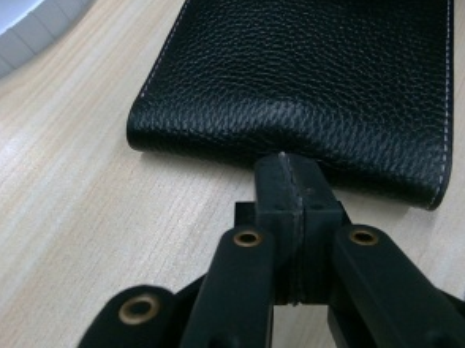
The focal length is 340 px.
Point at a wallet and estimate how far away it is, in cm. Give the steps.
Position in the image: (301, 68)
Edges: (143, 85), (451, 88)
Span in the image = √((451 − 143)² + (88 − 85)²) = 308 px
True span ≈ 8.9 cm
Distance = focal length × true span ÷ span in the image = 340 × 8.9 ÷ 308 = 9.8 cm
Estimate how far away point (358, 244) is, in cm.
6.5
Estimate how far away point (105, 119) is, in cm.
12.8
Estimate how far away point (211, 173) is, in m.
0.118
